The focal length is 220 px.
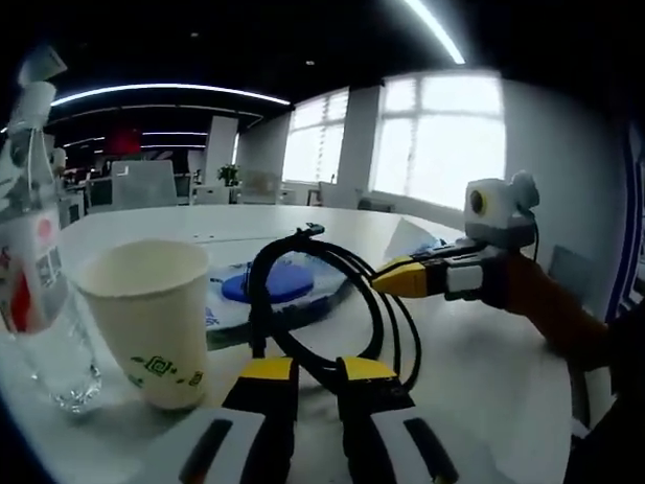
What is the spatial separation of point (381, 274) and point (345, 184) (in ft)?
10.605

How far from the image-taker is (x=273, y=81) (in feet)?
11.138

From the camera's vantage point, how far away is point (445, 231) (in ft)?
3.636

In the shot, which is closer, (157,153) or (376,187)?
(376,187)

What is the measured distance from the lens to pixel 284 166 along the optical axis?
15.392ft

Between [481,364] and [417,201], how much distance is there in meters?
2.499

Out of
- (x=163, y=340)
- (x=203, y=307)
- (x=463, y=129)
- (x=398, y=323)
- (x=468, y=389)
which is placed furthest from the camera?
(x=463, y=129)

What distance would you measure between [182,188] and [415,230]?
8.730 ft

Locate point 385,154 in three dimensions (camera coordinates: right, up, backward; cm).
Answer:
(84.1, 119.4, -274.8)

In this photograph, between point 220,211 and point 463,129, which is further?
point 463,129

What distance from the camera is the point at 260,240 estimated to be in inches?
17.08

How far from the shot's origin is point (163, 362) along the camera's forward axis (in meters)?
0.066

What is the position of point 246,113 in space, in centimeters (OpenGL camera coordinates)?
(-197.4, 337.8, -483.5)

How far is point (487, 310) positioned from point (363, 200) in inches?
90.44

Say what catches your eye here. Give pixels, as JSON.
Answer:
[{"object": "black cable", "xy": [338, 292]}, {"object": "water bottle", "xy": [29, 250]}]

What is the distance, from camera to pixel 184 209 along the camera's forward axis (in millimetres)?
711

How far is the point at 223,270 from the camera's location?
0.825ft

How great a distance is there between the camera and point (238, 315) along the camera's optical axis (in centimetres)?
16.5
